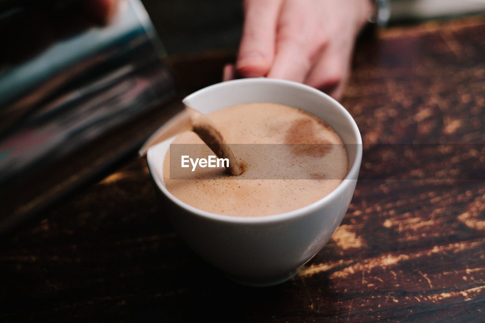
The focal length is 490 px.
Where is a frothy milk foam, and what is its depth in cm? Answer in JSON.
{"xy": [265, 190], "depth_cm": 24.7}
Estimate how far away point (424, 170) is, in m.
0.337
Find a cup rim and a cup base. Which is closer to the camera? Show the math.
Cup rim: pixel (279, 216), depth ~ 21.9 cm
Cup base: pixel (265, 280), depth ~ 26.5 cm
Comparison: 21.9 < 26.5
Closer to the camera: cup rim
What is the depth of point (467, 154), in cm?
34.5
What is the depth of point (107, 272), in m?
0.293
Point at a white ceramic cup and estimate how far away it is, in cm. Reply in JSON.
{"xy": [270, 232], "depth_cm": 22.3}
